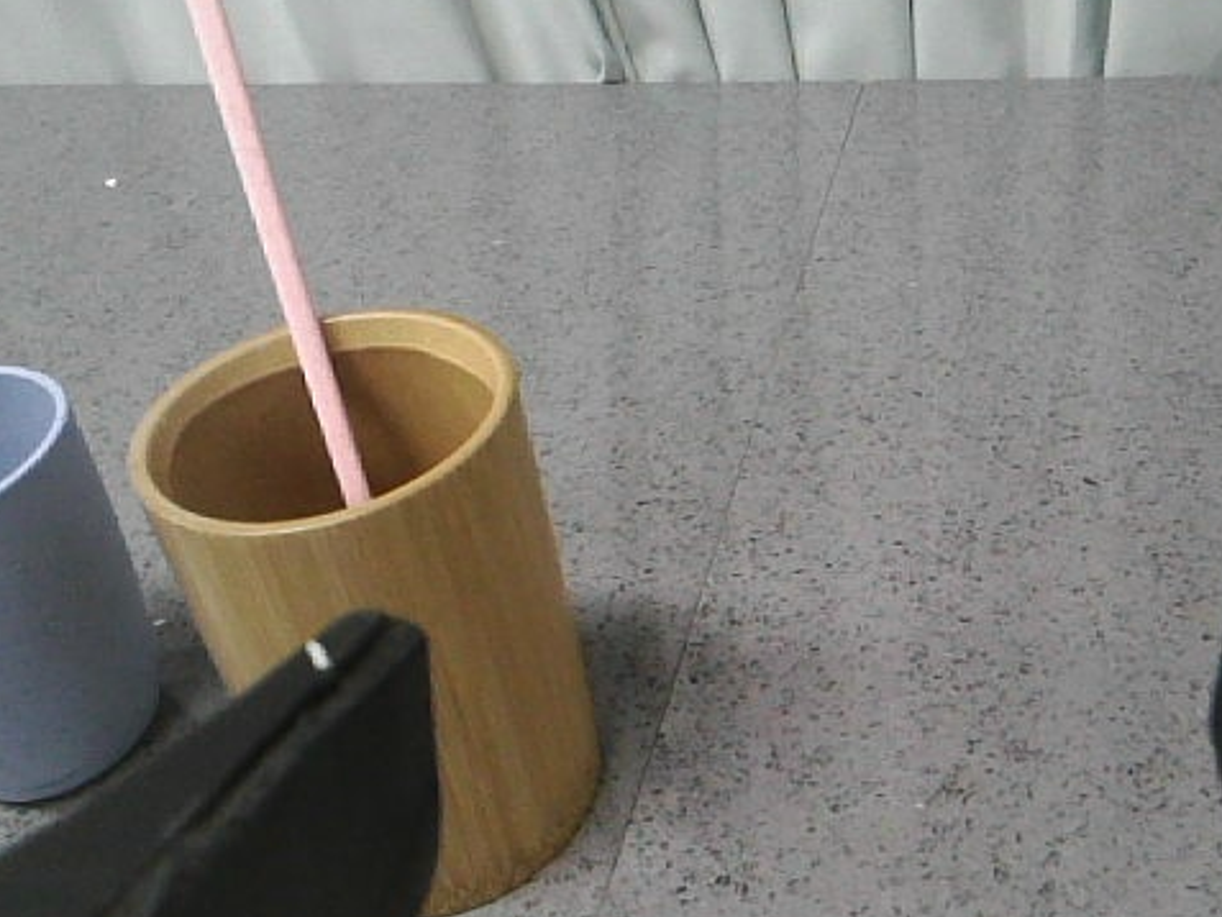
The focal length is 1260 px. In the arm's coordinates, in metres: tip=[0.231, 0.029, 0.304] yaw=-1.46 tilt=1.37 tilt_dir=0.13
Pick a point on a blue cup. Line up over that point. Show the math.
Blue cup: at (67, 644)
Spot straight below the gripper: below the image
Error right in the image ≈ -0.209 m
Error up in the image ≈ 0.158 m
Image right, in the arm's axes = (cos(yaw), sin(yaw)) = (cos(-1.46), sin(-1.46)) = (0.111, -0.994)
Image up, in the arm's axes = (-sin(yaw), cos(yaw)) = (0.994, 0.111)
Move = error right × image right + error up × image up = -0.209 × (0.111, -0.994) + 0.158 × (0.994, 0.111) = (0.134, 0.225) m
Target = tip + move = (0.231, 0.029) + (0.134, 0.225) = (0.365, 0.254) m
Distance to move = √(0.134² + 0.225²) = 0.262 m
Lined up before moving (within 0.02 m)? 0.262 ≥ 0.02, so no
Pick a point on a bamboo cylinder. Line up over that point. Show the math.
Bamboo cylinder: at (454, 549)
Spot straight below the gripper: below the image
Error right in the image ≈ -0.084 m
Error up in the image ≈ 0.121 m
Image right, in the arm's axes = (cos(yaw), sin(yaw)) = (cos(-1.46), sin(-1.46)) = (0.111, -0.994)
Image up, in the arm's axes = (-sin(yaw), cos(yaw)) = (0.994, 0.111)
Move = error right × image right + error up × image up = -0.084 × (0.111, -0.994) + 0.121 × (0.994, 0.111) = (0.111, 0.097) m
Target = tip + move = (0.231, 0.029) + (0.111, 0.097) = (0.342, 0.126) m
Distance to move = √(0.111² + 0.097²) = 0.147 m
Lined up before moving (within 0.02 m)? 0.147 ≥ 0.02, so no
